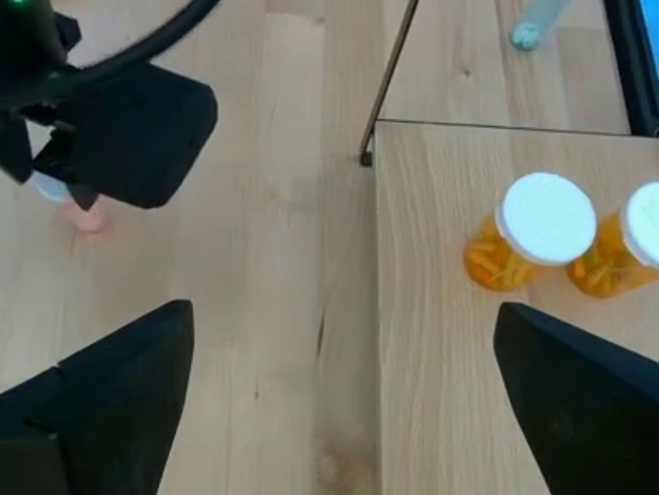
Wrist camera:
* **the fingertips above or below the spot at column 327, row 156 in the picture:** Below.
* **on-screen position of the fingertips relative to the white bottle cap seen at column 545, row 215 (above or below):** Below.
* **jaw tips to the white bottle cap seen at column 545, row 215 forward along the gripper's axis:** 0.148 m.
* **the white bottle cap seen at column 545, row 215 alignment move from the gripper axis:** 0.108 m to the right, 0.021 m down.
